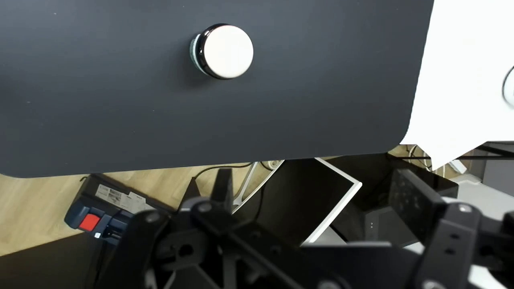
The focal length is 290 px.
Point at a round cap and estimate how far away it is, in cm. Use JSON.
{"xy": [227, 46], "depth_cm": 31.4}
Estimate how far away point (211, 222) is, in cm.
10.5
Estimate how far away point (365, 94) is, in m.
0.527
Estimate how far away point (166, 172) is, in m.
1.233
